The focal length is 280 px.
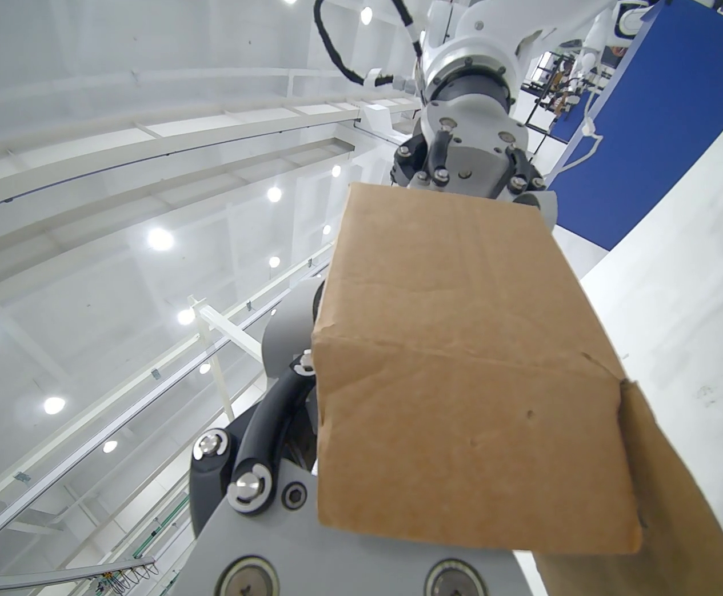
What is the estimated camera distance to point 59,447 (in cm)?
294.2

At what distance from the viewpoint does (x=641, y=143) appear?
2.302ft

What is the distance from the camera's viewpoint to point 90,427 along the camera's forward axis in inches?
130.14

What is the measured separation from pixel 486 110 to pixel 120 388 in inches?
197.52

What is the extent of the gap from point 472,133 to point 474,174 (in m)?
0.03

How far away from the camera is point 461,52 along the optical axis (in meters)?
0.20

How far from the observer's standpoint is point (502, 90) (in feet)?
0.66

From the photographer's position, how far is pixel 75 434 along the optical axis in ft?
10.12

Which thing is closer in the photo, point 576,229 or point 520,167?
point 520,167

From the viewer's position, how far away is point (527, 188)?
169 millimetres

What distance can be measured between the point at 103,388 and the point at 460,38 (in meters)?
5.25

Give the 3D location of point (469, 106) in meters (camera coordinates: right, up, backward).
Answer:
(0.073, 0.130, -0.186)

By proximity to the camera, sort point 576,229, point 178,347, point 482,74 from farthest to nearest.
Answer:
1. point 178,347
2. point 576,229
3. point 482,74

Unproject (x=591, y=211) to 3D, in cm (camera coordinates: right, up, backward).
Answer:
(71.7, 27.1, -84.4)

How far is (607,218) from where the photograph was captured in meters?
0.83

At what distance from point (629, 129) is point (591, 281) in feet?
1.68

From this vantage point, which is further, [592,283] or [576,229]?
[576,229]

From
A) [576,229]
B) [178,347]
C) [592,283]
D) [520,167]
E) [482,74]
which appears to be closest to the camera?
[520,167]

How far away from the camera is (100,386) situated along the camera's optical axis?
351.8 cm

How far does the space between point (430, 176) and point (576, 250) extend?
10.704 ft

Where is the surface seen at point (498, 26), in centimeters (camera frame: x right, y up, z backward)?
(10.7, 21.2, -20.5)

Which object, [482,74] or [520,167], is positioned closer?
[520,167]

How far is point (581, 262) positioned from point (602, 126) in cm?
217.0
